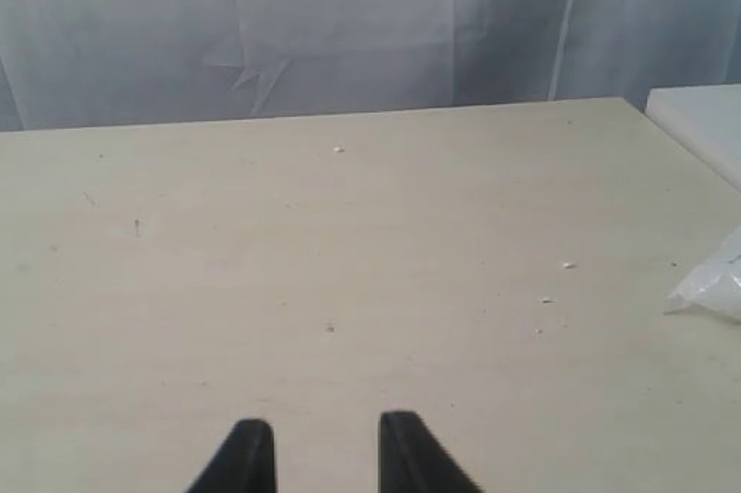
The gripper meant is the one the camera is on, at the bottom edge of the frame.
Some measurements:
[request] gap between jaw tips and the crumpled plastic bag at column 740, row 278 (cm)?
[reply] 36.9 cm
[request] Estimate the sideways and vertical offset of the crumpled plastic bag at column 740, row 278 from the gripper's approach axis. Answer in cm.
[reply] 23.5 cm to the right and 6.9 cm down
